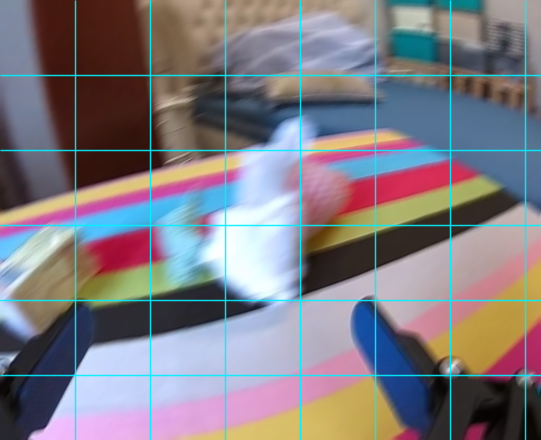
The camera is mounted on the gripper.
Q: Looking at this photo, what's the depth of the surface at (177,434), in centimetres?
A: 13.8 cm
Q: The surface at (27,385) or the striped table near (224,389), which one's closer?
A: The surface at (27,385)
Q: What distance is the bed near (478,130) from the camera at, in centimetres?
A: 103.9 cm
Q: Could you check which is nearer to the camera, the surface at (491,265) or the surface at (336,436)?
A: The surface at (336,436)
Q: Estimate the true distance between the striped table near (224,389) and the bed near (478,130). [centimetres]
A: 132.8 cm
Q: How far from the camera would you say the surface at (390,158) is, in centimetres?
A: 45.0 cm
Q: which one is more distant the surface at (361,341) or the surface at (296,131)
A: The surface at (296,131)
